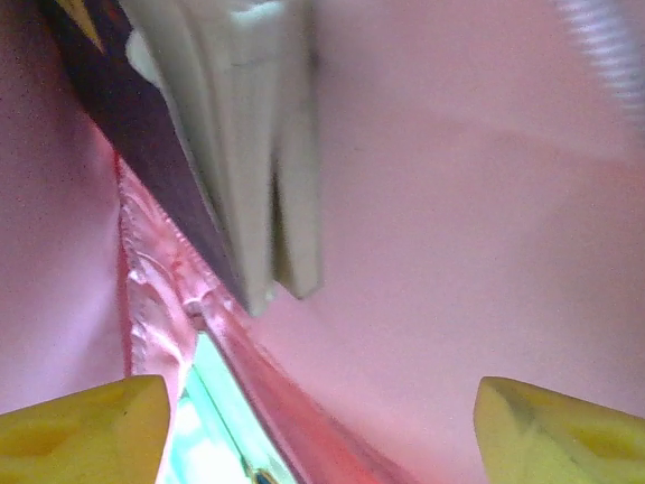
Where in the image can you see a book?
(259, 128)

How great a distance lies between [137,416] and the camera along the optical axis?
7.9cm

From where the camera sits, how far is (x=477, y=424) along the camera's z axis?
0.096 m

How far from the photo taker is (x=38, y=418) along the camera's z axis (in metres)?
0.072

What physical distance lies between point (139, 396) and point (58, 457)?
20mm

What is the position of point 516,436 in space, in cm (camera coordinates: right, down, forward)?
(3.4, 3.4, 7.7)

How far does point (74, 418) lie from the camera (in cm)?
7.2

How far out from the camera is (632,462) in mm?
62

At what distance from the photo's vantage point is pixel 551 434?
2.65 inches

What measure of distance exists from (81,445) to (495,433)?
73 mm

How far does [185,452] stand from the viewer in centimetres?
57.7

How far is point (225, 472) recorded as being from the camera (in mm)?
590

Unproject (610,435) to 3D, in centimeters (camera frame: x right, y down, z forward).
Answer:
(4.7, 3.1, 7.1)
